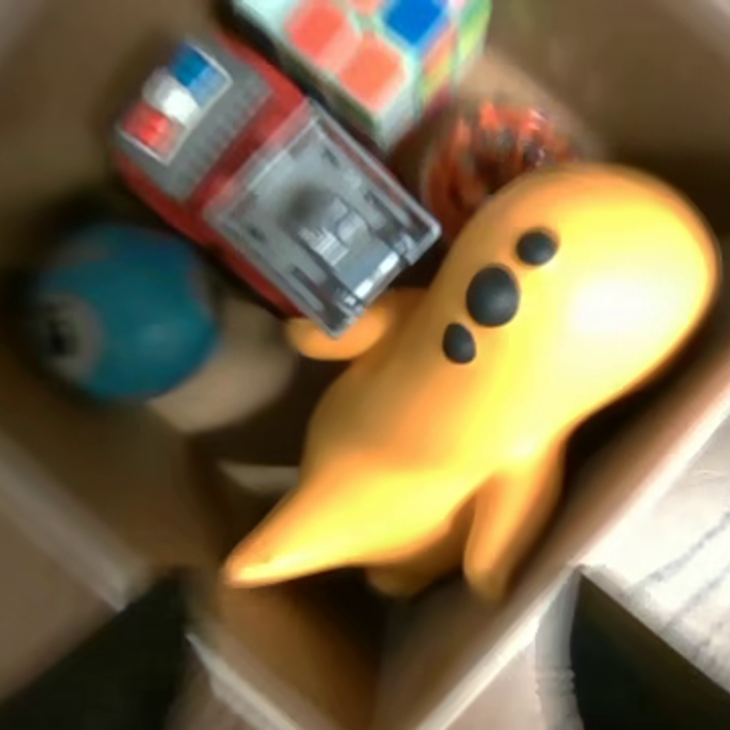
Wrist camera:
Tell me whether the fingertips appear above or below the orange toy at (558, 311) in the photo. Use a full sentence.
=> In the photo, the fingertips are below the orange toy at (558, 311).
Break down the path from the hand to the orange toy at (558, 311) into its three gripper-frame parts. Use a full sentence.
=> The fingertips will meet the orange toy at (558, 311) after a gripper-frame move of 0.045 m right, 0.016 m up and 0.073 m forward.
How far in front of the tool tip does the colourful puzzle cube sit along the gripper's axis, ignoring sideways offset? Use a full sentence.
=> Counting only the direction the gripper points, the colourful puzzle cube is ahead of the jaw tips by 0.134 m.
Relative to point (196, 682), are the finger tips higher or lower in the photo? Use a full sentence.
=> In the photo, the finger tips appear higher than point (196, 682).
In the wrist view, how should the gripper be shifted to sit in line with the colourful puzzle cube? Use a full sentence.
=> To point right at the colourful puzzle cube, I need to shift 0.003 m right and 0.070 m up.
